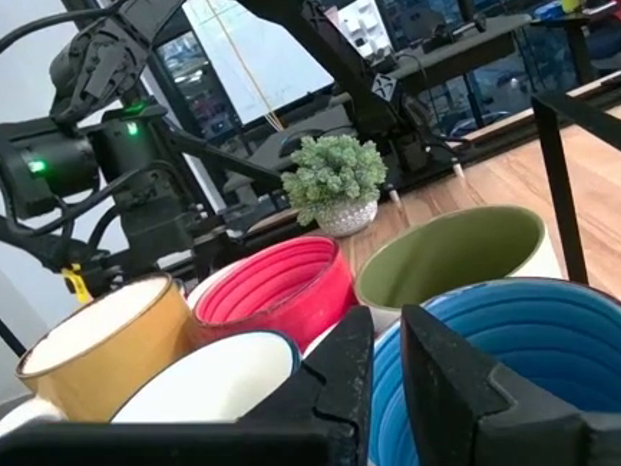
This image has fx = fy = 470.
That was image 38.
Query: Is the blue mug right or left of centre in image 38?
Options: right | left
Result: right
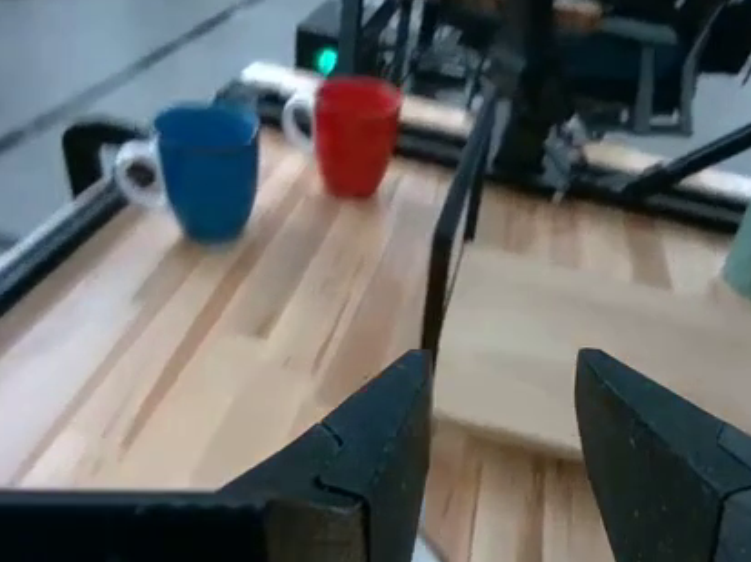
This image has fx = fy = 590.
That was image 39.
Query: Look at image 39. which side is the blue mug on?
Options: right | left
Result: left
